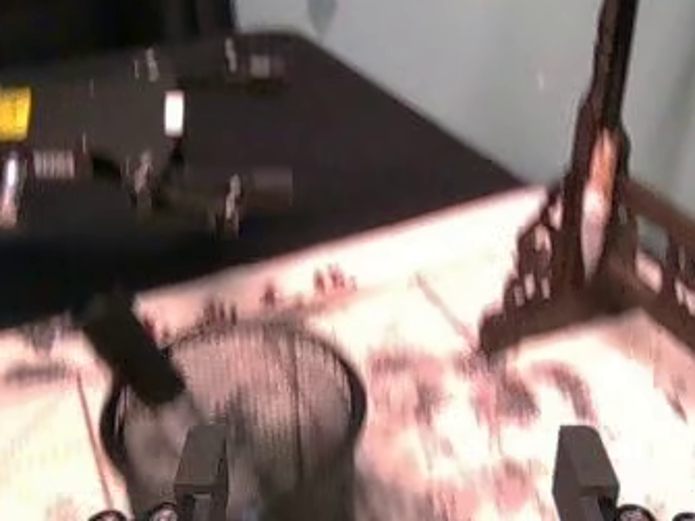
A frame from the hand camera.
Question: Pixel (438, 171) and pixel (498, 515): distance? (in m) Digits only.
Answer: 0.342

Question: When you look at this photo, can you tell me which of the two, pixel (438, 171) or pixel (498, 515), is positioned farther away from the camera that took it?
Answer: pixel (438, 171)

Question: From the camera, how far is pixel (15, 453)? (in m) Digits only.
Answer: 0.426

